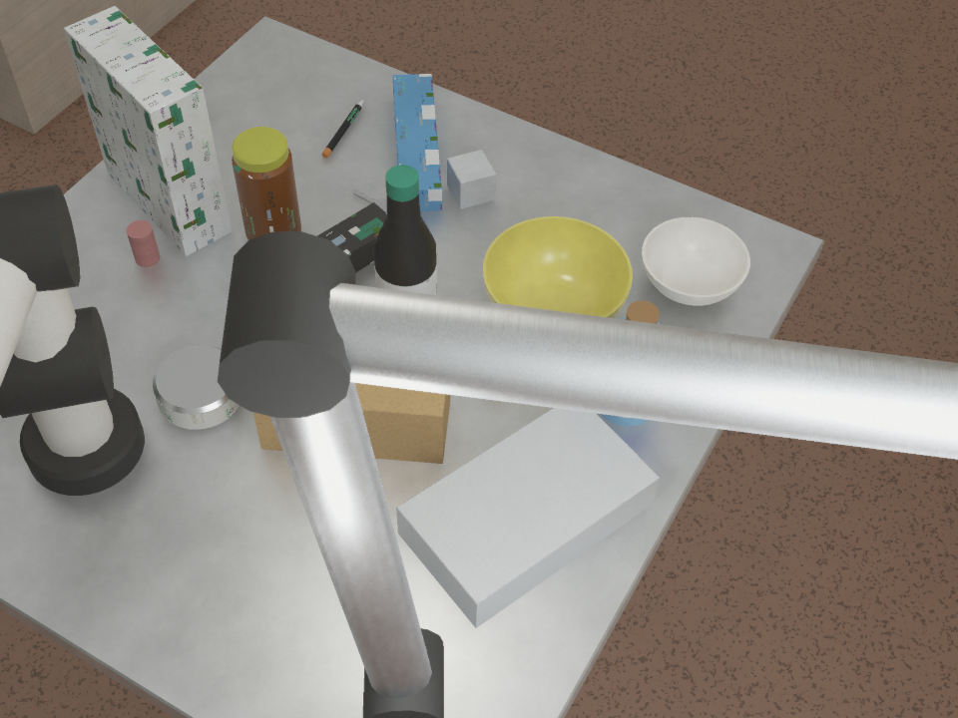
Q: distance between the box @ column 151, row 128 and the cylinder @ column 143, row 243? I need it in centimeters. Answer: 15 cm or so.
How far away from the viewer does the point at column 690, row 510 sit? I need it in centimeters. Answer: Estimated at 197 cm.
Along the viewing direction, how far away is the box @ column 151, row 128? I need it in centimeters. Answer: About 118 cm from the camera.
Given 270 cm, is the cylinder @ column 143, row 243 nearer the camera than that? Answer: Yes.
Find which of the jar @ column 265, row 181 and the point at column 945, row 28 lies farther from the camera. Answer: The more distant is the point at column 945, row 28.
